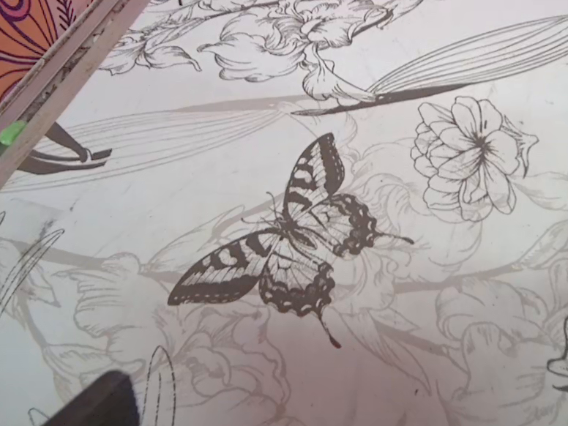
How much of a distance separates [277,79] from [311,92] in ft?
0.067

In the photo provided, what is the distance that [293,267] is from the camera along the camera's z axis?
7.76 inches

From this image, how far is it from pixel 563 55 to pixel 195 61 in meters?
0.194

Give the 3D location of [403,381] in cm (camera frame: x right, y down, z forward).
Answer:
(4.0, 5.1, 16.7)

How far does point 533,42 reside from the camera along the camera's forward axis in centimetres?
23.0

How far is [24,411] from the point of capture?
194 mm

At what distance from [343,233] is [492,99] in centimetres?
9.5

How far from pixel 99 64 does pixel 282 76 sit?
102 mm

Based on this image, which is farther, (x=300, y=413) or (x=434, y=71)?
(x=434, y=71)

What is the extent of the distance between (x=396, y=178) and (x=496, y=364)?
7.8 centimetres

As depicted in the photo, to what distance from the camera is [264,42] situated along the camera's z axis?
0.879 feet

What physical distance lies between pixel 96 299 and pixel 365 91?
0.138 metres

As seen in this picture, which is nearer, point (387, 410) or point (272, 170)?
point (387, 410)

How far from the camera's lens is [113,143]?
250 millimetres

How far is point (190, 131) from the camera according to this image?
0.800ft

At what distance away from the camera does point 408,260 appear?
0.188 meters

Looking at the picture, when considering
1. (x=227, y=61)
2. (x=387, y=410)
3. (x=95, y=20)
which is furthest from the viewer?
(x=95, y=20)

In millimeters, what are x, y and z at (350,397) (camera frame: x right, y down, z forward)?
(23, 54, 170)

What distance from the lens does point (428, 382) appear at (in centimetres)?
16.5

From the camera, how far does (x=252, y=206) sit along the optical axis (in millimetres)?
215

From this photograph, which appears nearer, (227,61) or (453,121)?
(453,121)

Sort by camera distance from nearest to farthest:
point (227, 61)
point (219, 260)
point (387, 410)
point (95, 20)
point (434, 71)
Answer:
point (387, 410), point (219, 260), point (434, 71), point (227, 61), point (95, 20)

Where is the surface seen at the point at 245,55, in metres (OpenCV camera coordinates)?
(-0.020, -0.080, 0.265)
